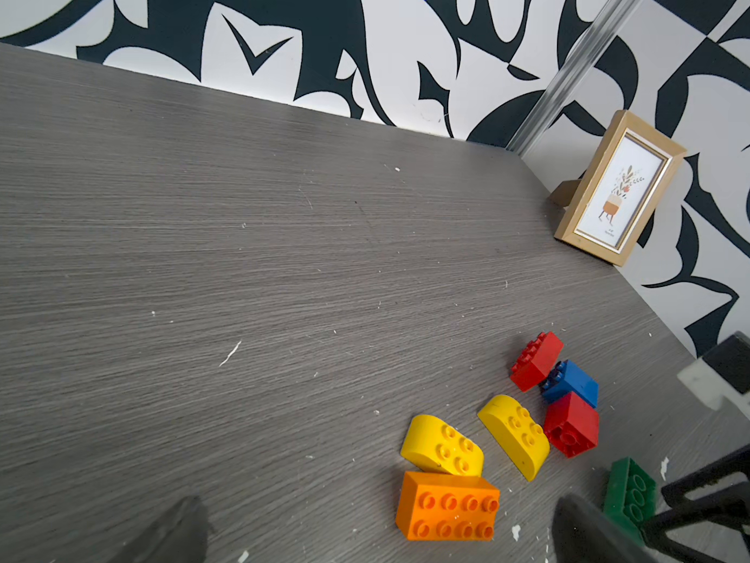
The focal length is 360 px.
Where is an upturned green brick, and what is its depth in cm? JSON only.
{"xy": [628, 498], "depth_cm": 31.1}
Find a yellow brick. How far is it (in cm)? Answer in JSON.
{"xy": [441, 447], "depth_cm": 25.5}
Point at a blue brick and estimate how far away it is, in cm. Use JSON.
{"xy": [571, 383], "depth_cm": 34.7}
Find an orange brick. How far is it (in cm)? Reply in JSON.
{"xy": [448, 506], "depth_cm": 22.5}
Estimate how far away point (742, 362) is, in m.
0.244
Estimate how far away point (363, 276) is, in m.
0.357
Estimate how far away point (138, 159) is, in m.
0.322
